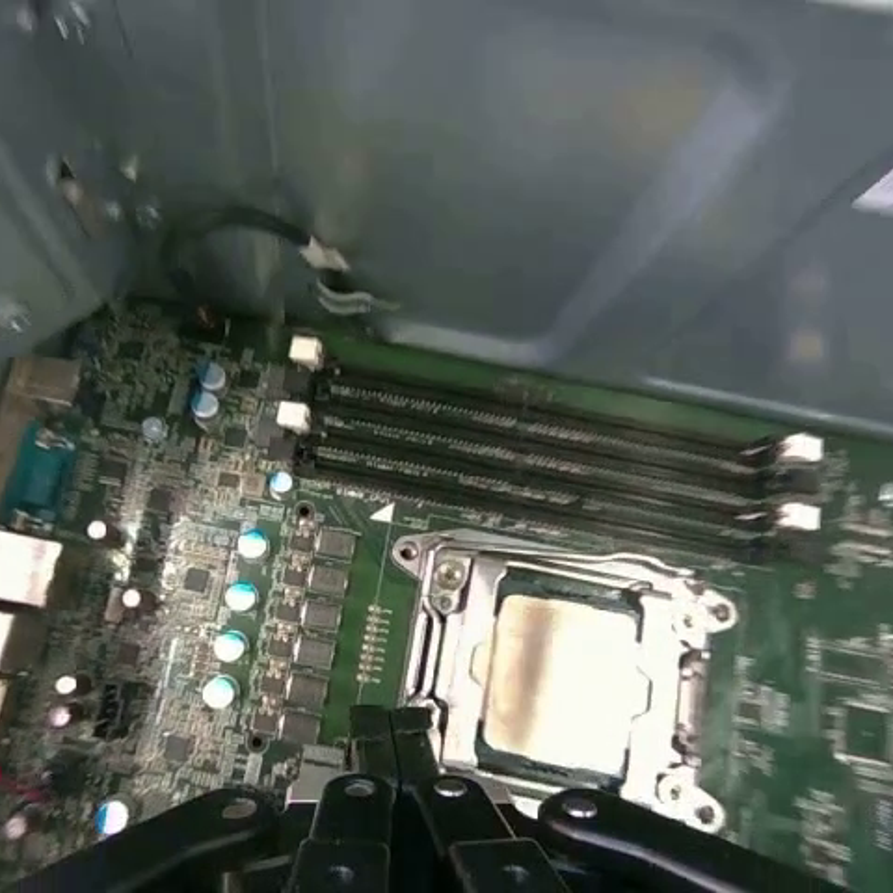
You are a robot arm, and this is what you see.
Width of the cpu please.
4.4 cm
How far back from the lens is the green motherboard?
21.0 cm
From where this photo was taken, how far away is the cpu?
20.3 cm
